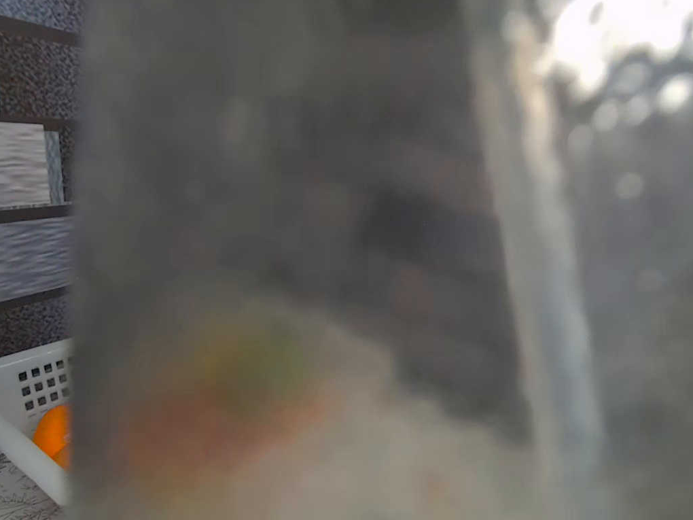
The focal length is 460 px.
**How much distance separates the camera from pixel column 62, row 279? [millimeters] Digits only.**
623

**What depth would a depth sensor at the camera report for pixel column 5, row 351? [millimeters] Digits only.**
582

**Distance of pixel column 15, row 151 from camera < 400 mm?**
no

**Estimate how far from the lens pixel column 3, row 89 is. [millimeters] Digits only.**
539

